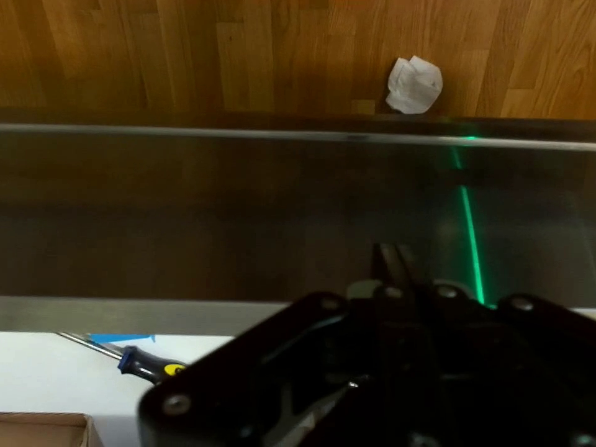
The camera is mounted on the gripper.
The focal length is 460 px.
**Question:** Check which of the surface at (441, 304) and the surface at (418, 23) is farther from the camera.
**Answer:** the surface at (418, 23)

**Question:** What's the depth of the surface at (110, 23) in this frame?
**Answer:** 942 mm

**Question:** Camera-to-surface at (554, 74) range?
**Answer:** 958 mm

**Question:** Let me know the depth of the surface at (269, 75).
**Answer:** 982 mm

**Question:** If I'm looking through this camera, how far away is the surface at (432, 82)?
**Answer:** 952 mm

